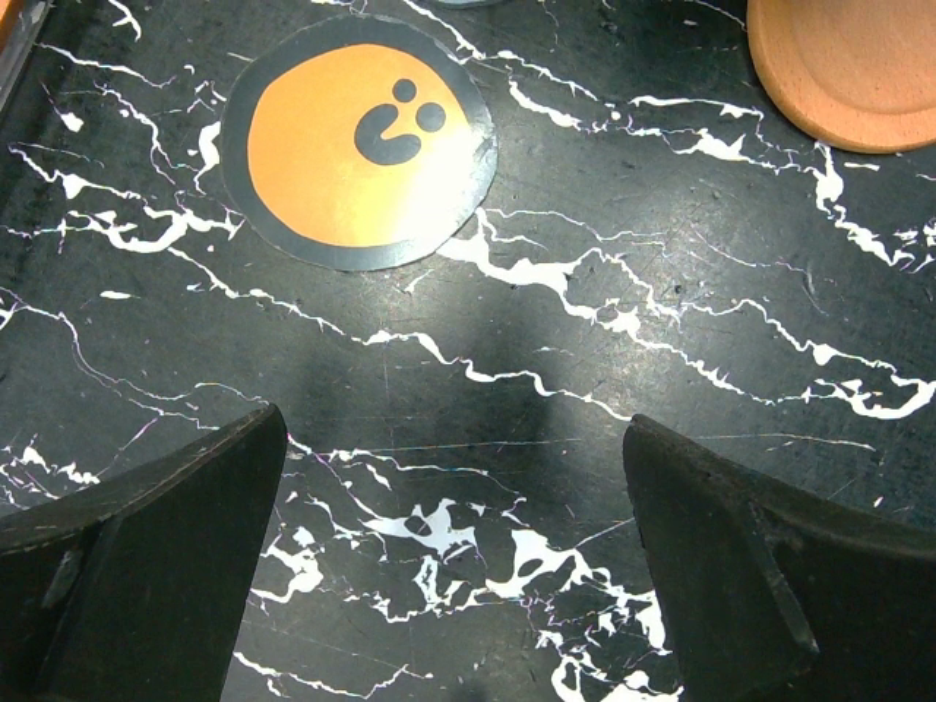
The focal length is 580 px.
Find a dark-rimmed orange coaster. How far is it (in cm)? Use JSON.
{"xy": [359, 145], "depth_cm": 19.1}
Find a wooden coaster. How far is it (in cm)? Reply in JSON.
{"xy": [846, 66], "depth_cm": 18.0}
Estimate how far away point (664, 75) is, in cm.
18.7
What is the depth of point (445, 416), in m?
0.200
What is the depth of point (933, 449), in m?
0.199
